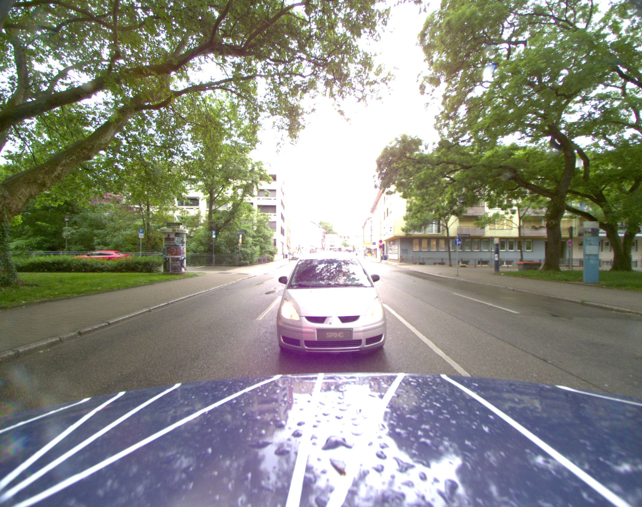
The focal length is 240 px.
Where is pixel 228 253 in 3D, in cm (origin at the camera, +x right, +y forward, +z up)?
(-937, 2408, 3)

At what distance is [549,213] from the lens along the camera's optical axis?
1609 centimetres

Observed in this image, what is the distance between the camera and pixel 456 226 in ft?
110

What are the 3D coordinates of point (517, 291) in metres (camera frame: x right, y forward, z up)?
(8.46, 10.24, -1.63)

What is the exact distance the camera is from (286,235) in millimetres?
63115

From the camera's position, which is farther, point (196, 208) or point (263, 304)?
point (196, 208)

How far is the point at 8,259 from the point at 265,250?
25.1 meters

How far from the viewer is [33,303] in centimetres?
670

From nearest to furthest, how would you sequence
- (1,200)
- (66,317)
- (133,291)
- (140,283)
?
(66,317)
(1,200)
(133,291)
(140,283)

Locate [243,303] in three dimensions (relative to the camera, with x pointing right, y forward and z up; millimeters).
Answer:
(-2637, 8072, -1685)

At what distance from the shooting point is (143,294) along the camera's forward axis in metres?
9.17

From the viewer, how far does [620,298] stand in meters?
8.22

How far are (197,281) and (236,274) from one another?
456 cm

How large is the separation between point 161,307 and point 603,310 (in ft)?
43.0

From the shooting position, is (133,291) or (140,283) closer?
(133,291)

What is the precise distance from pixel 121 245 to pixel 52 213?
27.5 feet

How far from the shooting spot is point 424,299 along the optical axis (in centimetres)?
833

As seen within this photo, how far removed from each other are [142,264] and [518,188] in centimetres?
2786

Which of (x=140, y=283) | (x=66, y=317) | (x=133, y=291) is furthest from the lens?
(x=140, y=283)

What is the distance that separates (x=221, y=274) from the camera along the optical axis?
1701 cm

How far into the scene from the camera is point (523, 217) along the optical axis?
29.0 meters

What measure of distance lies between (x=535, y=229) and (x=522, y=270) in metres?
22.9

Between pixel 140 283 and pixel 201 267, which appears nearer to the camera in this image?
pixel 140 283
